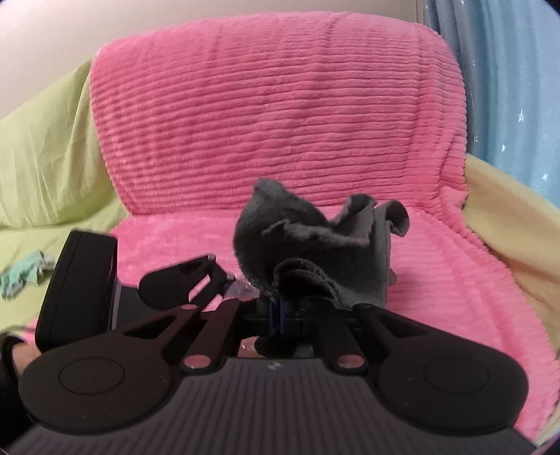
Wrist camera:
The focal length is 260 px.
Of pixel (202,270) and pixel (324,71), the more distant from the viewpoint is pixel (324,71).
Of pixel (165,20) and pixel (241,147), the more distant from the viewpoint is pixel (165,20).
The scene depth at pixel (351,160) is 528 mm.
Measured from the camera, pixel (130,177) is 549 mm away.
From the viewpoint of this photo, pixel (135,228) is 564 mm away.
